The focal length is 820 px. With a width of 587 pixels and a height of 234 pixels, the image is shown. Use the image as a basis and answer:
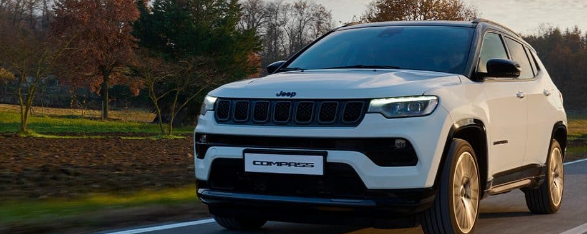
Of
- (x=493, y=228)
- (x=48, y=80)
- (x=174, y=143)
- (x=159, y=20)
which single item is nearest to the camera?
(x=493, y=228)

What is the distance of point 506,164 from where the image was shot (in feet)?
23.6

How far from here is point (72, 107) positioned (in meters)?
66.6

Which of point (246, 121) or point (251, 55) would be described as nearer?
point (246, 121)

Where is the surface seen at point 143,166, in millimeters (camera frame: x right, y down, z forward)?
(-3467, 1152, 18727)

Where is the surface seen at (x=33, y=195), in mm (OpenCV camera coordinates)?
(-3717, 1124, 11511)

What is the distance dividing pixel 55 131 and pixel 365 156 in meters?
39.2

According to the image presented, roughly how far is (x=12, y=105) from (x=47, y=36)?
69.7 feet

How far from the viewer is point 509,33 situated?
827 cm

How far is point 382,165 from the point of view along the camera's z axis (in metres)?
5.61

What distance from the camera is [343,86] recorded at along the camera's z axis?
5814 millimetres

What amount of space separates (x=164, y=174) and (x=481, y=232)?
32.1ft

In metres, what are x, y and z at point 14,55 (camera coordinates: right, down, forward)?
(-12.81, -2.84, 36.89)

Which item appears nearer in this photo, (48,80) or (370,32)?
(370,32)

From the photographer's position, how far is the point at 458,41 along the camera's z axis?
23.5ft

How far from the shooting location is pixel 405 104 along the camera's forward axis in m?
5.71

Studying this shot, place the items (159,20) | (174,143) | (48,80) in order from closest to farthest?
(174,143)
(48,80)
(159,20)

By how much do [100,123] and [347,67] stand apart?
1840 inches

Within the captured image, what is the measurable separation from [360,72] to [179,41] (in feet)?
147

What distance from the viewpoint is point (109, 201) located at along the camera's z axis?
30.4ft

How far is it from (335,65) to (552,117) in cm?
269

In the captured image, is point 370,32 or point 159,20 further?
point 159,20

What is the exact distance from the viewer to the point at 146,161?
21.3 metres
